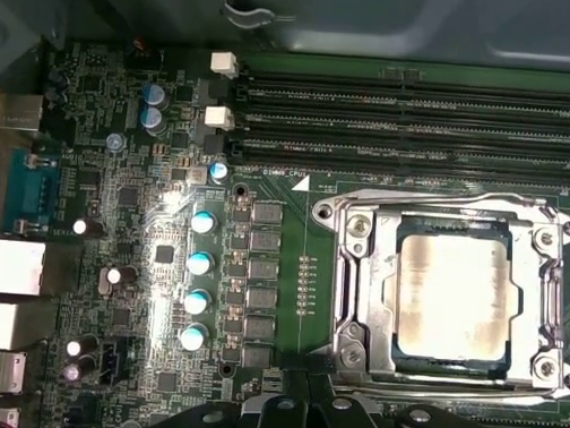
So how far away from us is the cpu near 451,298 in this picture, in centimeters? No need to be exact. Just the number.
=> 16
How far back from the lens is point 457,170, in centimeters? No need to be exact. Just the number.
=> 17
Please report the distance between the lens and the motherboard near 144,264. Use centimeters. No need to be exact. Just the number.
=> 17
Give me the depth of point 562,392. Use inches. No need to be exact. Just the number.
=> 7
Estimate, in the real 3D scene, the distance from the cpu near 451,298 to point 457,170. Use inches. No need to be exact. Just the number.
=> 2
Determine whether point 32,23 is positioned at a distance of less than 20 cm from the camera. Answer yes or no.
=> yes
